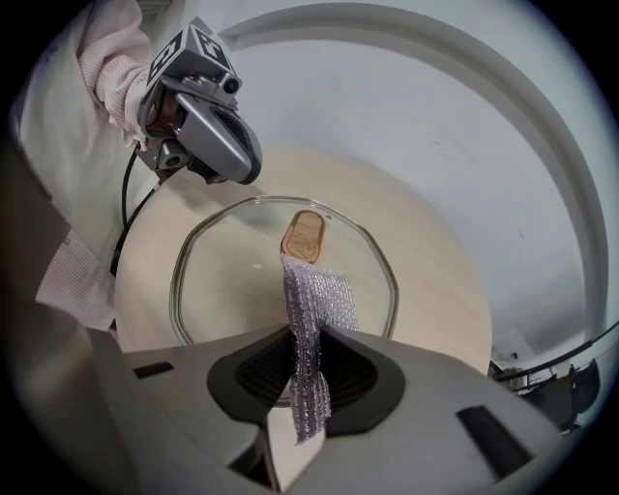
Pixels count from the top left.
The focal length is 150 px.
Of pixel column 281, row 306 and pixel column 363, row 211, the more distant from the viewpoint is pixel column 363, row 211.
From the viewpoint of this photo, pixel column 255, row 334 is 7.8 cm away.
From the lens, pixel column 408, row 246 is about 30.0 cm away.
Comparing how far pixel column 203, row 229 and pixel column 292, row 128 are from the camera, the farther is pixel column 292, row 128.
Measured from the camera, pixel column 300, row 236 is 14.1 cm away.
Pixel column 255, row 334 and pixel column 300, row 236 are 9.2 cm apart.
